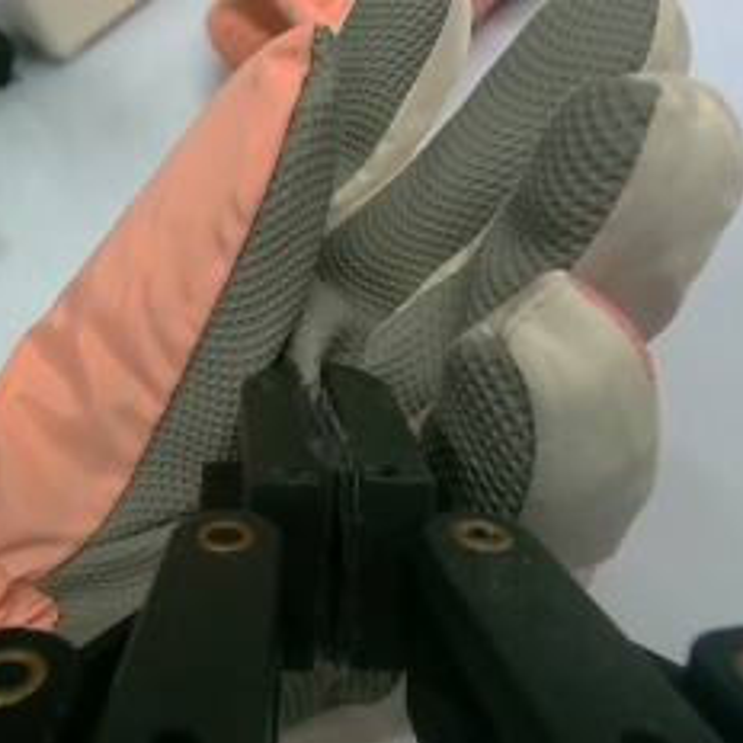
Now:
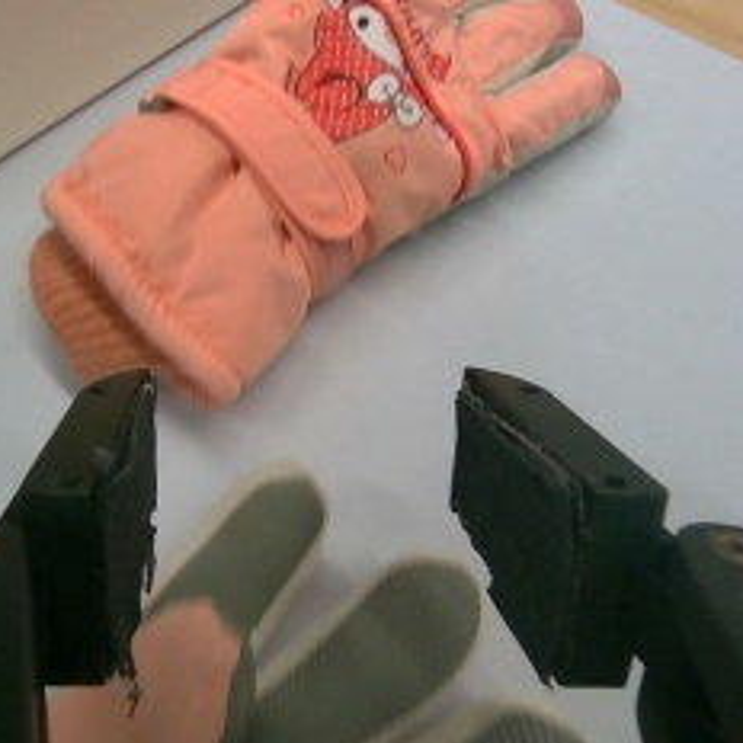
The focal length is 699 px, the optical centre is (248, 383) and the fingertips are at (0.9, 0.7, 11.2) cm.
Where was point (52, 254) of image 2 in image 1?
[227, 7]
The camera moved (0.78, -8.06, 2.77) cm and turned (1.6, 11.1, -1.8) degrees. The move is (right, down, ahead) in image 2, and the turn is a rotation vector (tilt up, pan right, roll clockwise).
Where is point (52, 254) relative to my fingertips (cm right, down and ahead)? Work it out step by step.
Match in image 1: (227, 7)
Lens distortion: small
With the camera's turn undone = (227, 7) rotated by (-1.6, -11.1, 1.8) degrees = (102, 21)
Shift in y = 21 - 254 = -233 px
Pixels from centre = 21 - 383 = -362 px
Depth = (focal length * move down - pixels from centre * move ahead) / shift = (699 * (-8.06) - (-362) * 2.77) / (-233) = (-5633.94 - (-1002.74)) / (-233) = -4631.2 / (-233) = 19.9 cm
Right of the camera = (x - centre x) * depth / focal length = (52 - 248) * 19.9 / 699 = -5.6 cm
Down from the camera = (y - centre y) * depth / focal length = (254 - 383) * 19.9 / 699 = -3.7 cm
Offset = (right, down, depth) - fingertips = (-5.6, -3.7, 19.9) - (0.9, 0.7, 11.2) = (-6.5, -4.4, 8.7) cm
Is that point where the fingertips would close? no
